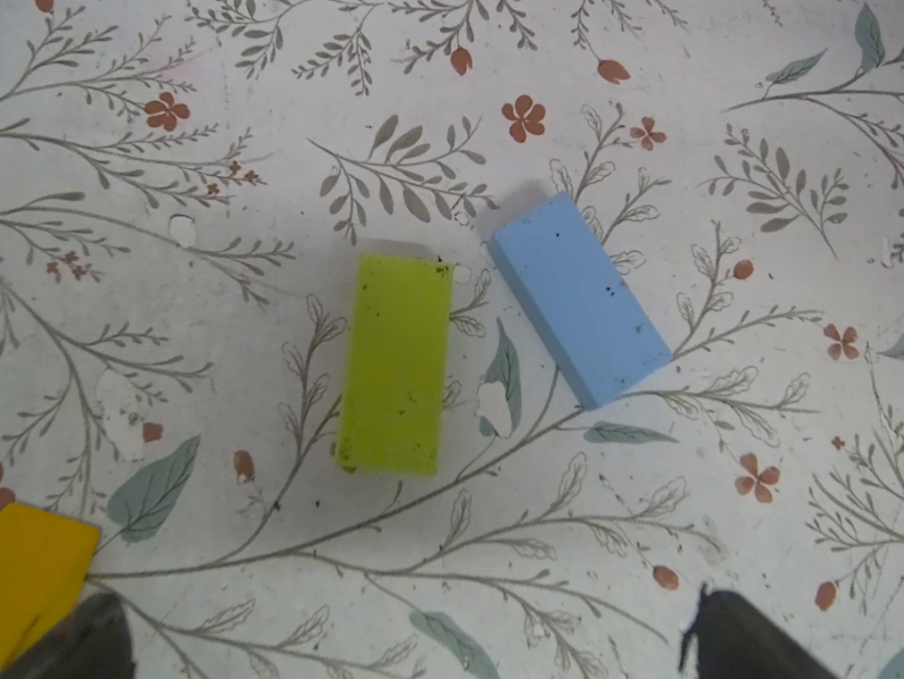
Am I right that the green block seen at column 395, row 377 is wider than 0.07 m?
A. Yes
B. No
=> B
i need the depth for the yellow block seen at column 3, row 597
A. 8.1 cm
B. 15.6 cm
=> B
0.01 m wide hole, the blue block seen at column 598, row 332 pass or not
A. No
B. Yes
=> A
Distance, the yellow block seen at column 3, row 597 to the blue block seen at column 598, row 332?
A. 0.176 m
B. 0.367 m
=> A
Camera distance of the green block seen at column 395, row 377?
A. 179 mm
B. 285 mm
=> A
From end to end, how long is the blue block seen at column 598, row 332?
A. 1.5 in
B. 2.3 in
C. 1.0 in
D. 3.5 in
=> B
